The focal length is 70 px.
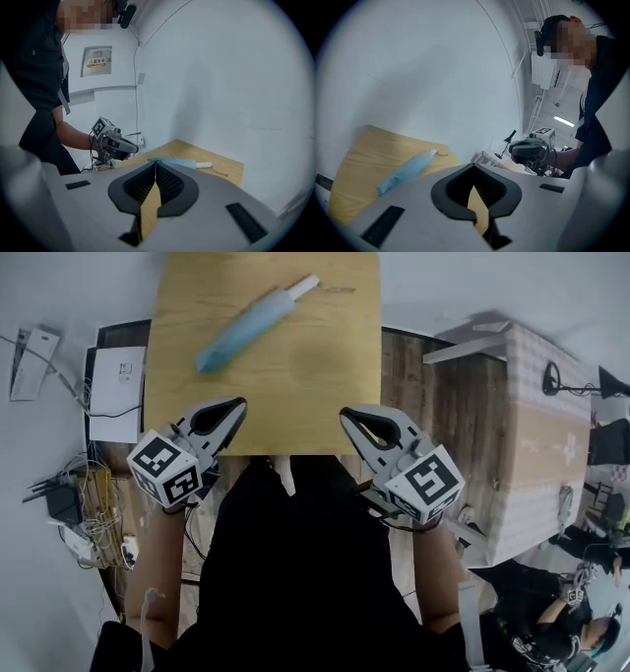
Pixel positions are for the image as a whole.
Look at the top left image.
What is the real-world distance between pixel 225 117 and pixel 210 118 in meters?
0.10

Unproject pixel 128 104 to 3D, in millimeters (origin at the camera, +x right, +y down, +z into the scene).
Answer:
(-454, -334, 1101)

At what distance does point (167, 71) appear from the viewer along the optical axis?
65.4cm

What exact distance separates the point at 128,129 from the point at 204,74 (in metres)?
1.19

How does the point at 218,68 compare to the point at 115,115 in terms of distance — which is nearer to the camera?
the point at 218,68

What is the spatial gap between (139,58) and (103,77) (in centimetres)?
62.9

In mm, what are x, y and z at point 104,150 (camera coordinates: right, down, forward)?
(-187, 90, 223)

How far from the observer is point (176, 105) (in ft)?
2.21

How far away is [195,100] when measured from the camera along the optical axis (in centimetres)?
50.8

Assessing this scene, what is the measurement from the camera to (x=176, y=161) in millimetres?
377

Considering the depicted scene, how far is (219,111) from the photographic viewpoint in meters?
0.39

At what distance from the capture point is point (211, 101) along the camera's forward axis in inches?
16.43

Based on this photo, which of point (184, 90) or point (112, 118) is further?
point (112, 118)

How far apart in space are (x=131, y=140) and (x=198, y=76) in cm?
122.7

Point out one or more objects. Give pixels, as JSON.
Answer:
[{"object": "umbrella", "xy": [172, 161]}]

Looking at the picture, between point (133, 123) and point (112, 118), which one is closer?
point (112, 118)

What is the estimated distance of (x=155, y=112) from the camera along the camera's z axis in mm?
991

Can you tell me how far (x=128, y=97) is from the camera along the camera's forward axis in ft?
3.53
